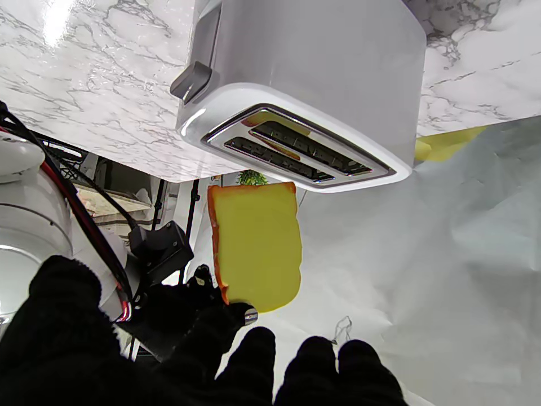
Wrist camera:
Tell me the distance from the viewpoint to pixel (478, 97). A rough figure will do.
46 centimetres
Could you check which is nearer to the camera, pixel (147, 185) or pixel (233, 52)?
pixel (233, 52)
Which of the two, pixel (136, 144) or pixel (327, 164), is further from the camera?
pixel (136, 144)
